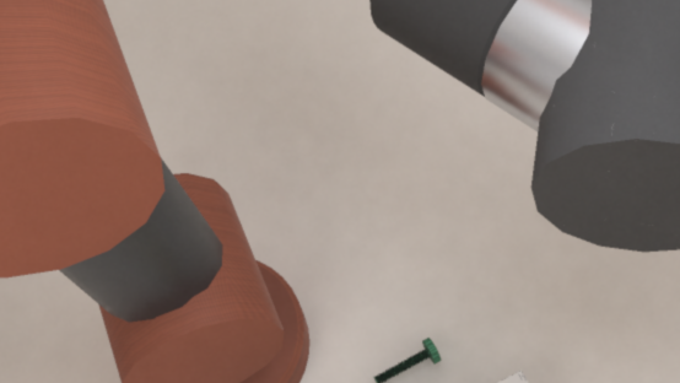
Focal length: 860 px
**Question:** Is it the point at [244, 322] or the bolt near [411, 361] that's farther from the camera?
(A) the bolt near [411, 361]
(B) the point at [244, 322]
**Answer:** A

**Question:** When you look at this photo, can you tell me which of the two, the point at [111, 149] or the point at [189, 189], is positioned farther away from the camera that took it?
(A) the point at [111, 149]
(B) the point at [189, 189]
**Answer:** B

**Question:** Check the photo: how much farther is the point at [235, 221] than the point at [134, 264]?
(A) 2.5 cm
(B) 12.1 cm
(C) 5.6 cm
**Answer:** B

